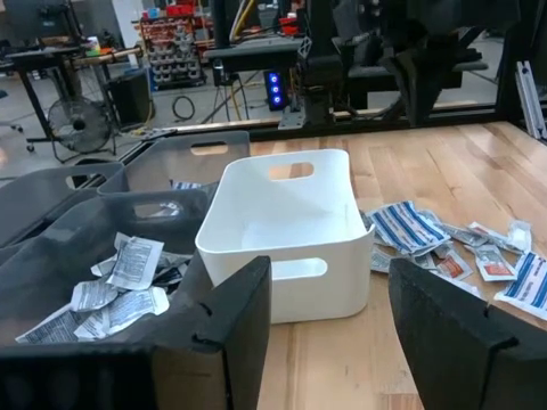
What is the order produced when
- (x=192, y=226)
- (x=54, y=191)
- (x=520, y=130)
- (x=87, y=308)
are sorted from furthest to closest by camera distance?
(x=520, y=130)
(x=54, y=191)
(x=192, y=226)
(x=87, y=308)

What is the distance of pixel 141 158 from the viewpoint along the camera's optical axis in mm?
513

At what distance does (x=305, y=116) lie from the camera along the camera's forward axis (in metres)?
0.727

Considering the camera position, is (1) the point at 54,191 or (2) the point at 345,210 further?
(1) the point at 54,191

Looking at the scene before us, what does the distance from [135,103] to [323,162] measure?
360.1 cm

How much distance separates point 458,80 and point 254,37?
25.34 inches

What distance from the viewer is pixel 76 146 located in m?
3.437

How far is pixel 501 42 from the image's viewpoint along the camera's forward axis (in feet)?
2.217

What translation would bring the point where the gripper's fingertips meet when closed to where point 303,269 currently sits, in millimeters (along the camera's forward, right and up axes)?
(174, 6, -29)

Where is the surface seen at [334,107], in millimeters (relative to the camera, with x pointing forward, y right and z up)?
(768, 129, 204)

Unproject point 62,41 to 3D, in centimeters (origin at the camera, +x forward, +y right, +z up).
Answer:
(339.1, -186.2, 144.6)

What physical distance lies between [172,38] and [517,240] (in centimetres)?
427.0

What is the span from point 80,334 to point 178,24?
4.243m

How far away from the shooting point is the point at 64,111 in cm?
341.9

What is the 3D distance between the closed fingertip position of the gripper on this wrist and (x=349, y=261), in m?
0.160

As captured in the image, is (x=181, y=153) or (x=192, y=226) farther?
(x=181, y=153)

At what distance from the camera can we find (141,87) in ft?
12.253

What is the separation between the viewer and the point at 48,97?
12.123 ft

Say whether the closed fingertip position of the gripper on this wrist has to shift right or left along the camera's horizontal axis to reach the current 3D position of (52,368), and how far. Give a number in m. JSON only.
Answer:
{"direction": "left", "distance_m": 0.039}

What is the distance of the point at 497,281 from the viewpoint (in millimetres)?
306

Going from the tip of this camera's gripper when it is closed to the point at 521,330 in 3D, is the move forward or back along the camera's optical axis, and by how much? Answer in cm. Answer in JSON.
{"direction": "back", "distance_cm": 4.7}

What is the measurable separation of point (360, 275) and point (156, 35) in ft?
14.155

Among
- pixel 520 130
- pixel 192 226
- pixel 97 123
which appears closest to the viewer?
pixel 192 226

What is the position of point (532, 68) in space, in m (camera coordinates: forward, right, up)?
(0.625, 0.463, 0.244)

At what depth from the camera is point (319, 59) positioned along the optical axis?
65.0 cm

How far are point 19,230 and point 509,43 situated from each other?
31.71 inches

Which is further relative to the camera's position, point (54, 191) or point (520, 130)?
point (520, 130)
